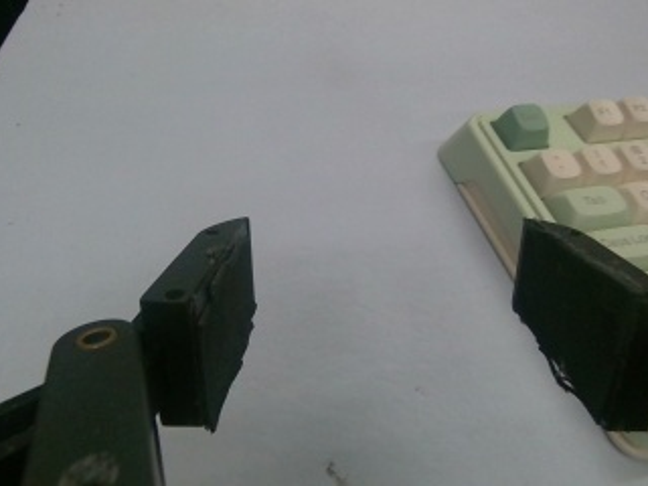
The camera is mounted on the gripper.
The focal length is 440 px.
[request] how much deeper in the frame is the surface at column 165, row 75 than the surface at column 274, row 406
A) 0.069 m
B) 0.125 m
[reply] B)
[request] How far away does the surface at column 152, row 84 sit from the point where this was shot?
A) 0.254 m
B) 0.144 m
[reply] A)
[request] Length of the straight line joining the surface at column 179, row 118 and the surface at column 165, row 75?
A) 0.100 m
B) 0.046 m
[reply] B)
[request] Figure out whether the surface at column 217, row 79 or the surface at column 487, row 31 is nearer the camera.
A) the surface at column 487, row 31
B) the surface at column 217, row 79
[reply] B)
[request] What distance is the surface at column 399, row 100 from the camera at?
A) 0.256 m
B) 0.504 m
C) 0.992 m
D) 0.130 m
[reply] A)
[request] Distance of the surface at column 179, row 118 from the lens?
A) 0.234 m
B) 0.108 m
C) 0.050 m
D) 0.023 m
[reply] A)
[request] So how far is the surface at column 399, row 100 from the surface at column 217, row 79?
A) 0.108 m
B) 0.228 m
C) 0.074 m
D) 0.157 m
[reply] A)
